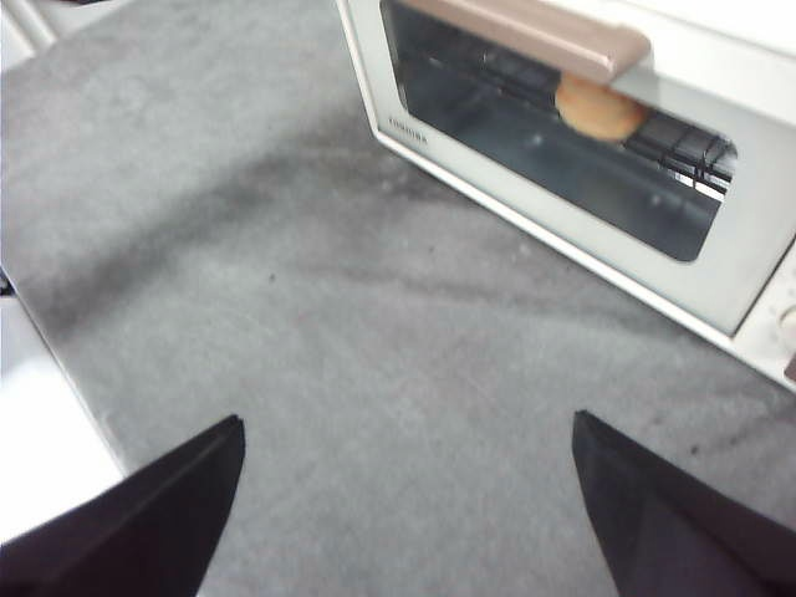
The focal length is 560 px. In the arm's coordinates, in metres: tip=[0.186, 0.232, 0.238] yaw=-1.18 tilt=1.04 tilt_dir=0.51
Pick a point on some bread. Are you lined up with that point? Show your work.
Bread: at (600, 111)
Spot straight below the gripper: below the image
Offset right in the image ≈ 0.088 m
Offset up in the image ≈ 0.213 m
Image right, in the arm's axes = (cos(yaw), sin(yaw)) = (cos(-1.18), sin(-1.18)) = (0.381, -0.925)
Image up, in the arm's axes = (-sin(yaw), cos(yaw)) = (0.925, 0.381)
Move = offset right · image right + offset up · image up = 0.088 · (0.381, -0.925) + 0.213 · (0.925, 0.381) = (0.231, 0.000) m
New position = tip + move = (0.186, 0.232) + (0.231, 0.000) = (0.417, 0.232) m
Length of the move = √(0.231² + 0.000²) = 0.231 m
Lined up (within 0.02 m)? 0.231 ≥ 0.02, so no
